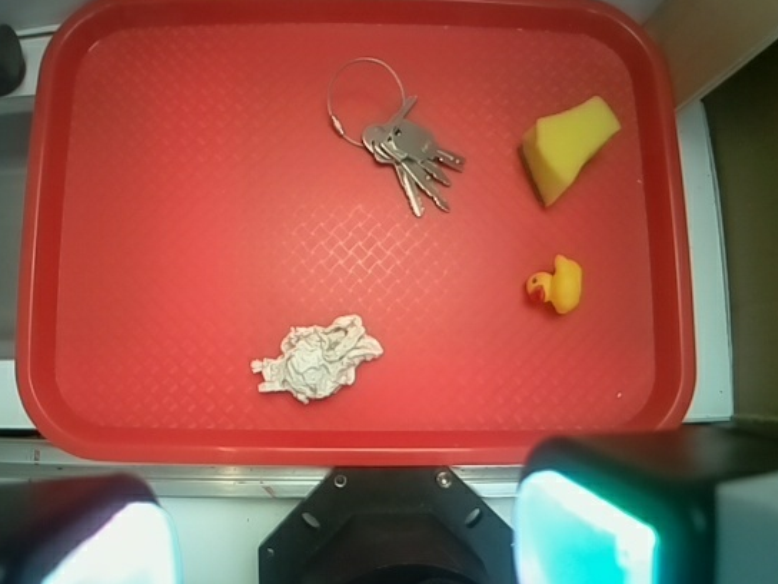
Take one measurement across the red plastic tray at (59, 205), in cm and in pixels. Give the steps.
Actual size ≈ 41.3 cm
Opposite edges: (23, 228), (685, 228)
Size in the image = 685 - 23 = 662 px
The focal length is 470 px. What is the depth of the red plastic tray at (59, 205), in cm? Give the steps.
Distance from the camera = focal length * actual size / size in the image = 470 * 41.3 / 662 = 29.3 cm
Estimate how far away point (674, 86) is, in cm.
28.9
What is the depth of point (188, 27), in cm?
30.1
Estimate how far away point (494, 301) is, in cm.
29.4
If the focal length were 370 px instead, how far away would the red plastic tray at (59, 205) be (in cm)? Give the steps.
Distance from the camera = focal length * actual size / size in the image = 370 * 41.3 / 662 = 23.1 cm
